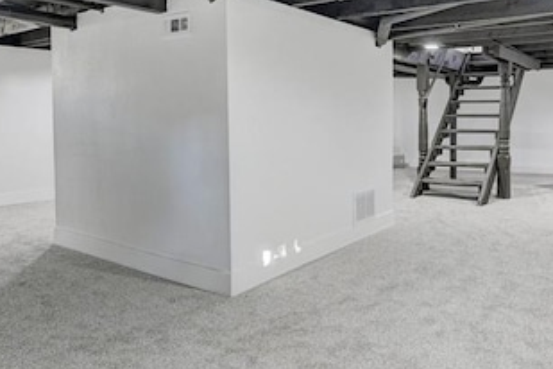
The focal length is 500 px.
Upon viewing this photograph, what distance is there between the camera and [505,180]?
625cm

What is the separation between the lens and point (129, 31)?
3.85 m

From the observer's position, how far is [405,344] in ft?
8.11

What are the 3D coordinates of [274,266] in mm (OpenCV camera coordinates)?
(11, 569, 3660)

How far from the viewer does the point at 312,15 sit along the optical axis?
3908 mm

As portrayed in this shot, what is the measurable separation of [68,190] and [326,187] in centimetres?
221

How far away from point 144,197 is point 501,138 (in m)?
4.59

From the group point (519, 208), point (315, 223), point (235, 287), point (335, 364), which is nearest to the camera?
point (335, 364)

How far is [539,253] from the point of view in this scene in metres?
3.83

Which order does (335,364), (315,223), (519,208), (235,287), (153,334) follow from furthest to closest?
(519,208)
(315,223)
(235,287)
(153,334)
(335,364)

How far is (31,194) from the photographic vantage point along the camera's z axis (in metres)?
7.29

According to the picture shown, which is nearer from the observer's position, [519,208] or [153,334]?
[153,334]

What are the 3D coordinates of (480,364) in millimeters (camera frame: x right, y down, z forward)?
(930, 810, 2224)

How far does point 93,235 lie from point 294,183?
176 cm

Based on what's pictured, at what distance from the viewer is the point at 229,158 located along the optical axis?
3294 millimetres

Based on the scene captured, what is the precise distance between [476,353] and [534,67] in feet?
20.5

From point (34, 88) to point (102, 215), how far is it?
148 inches

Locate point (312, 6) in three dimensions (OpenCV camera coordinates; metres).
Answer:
(0.30, -1.44, 3.98)

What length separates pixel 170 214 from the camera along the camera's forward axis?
372 cm

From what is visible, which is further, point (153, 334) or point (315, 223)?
point (315, 223)

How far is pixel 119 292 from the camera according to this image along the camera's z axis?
11.4 ft

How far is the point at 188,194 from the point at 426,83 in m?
4.55
